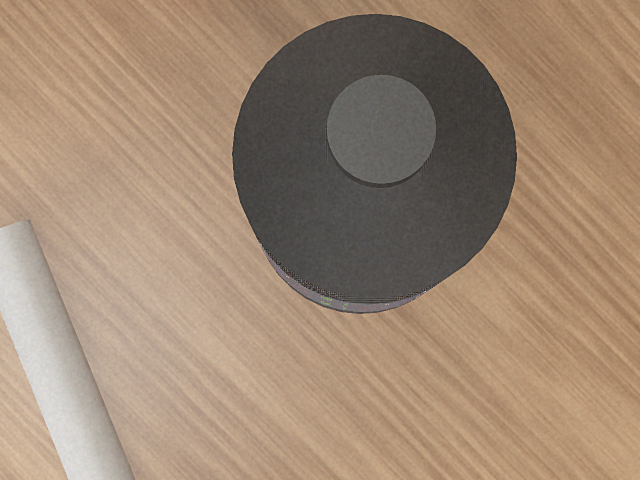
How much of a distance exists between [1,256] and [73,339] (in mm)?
44

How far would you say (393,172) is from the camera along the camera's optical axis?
621 mm

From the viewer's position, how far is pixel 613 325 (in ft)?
3.050

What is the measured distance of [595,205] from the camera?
93.2 centimetres

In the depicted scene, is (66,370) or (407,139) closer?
(407,139)

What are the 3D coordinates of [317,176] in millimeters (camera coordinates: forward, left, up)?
(655, 1, 18)

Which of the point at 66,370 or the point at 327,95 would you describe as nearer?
the point at 327,95

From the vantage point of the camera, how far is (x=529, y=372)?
36.56 inches

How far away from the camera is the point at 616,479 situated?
0.926 m

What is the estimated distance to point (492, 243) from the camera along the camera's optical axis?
93.1 cm

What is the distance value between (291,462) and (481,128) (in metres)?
0.284

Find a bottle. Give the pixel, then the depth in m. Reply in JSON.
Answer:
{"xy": [373, 160], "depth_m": 0.621}

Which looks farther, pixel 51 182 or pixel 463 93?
pixel 51 182

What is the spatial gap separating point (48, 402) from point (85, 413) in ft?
0.051

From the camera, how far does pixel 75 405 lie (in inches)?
35.53

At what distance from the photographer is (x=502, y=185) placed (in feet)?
2.272

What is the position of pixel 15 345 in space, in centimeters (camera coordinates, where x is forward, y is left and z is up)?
(91.1, 12.2, -4.2)

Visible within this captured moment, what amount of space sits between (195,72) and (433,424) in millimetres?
175
